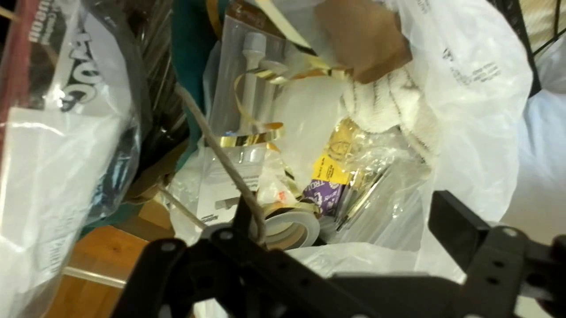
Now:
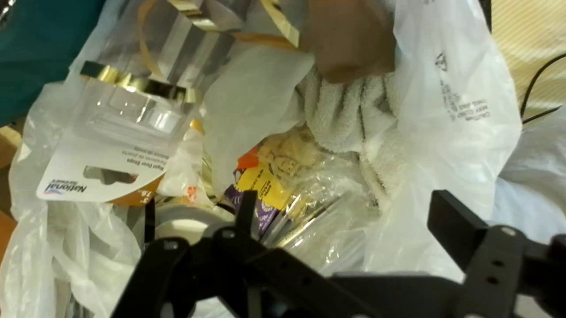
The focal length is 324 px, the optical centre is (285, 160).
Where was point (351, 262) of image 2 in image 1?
[412, 213]
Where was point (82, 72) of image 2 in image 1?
[204, 145]
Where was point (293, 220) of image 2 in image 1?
[358, 189]
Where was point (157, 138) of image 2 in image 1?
[249, 166]
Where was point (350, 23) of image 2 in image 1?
[367, 37]
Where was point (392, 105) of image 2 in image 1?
[416, 82]
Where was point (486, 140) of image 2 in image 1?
[502, 93]
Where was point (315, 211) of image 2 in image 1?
[374, 178]
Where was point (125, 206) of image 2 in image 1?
hidden
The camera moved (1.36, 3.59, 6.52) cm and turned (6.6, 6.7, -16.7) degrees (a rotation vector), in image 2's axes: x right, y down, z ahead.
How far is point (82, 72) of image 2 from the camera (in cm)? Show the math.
Same point in image 1: (204, 145)
Lens distortion: small
Corrected for the turn = (204, 145) rotated by (-6.6, -6.7, 16.7) degrees = (166, 153)
Shift in x = 166 - 82 = 84 px
Pixels from centre = 166 - 285 = -119 px
Depth = (focal length * move right - pixels from centre * move ahead) / shift = (324 * 1.36 - (-119) * 6.52) / 84 = (440.64 - (-775.88)) / 84 = 1216.52 / 84 = 14.5 cm
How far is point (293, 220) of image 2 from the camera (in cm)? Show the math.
Same point in image 1: (358, 189)
Lens distortion: small
Corrected for the turn = (358, 189) rotated by (-6.6, -6.7, 16.7) degrees = (304, 240)
Shift in y = 240 - 220 = 20 px
Pixels from centre = 240 - 160 = 80 px
Depth = (focal length * move down - pixels from centre * move ahead) / shift = (324 * 3.59 - 80 * 6.52) / 20 = (1163.16 - 521.6) / 20 = 641.56 / 20 = 32.1 cm
